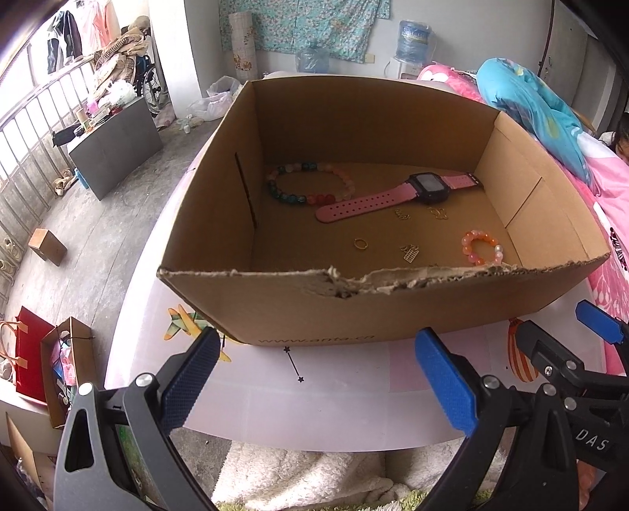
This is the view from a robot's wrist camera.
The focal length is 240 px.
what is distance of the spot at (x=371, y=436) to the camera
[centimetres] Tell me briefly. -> The camera is 13.3 cm from the spot at (x=371, y=436).
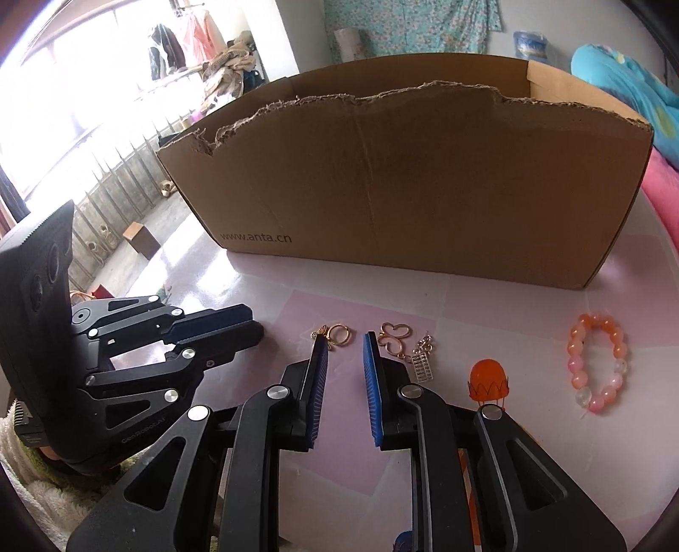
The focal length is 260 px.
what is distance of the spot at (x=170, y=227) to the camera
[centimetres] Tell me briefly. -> The camera is 142.0 cm from the spot at (x=170, y=227).
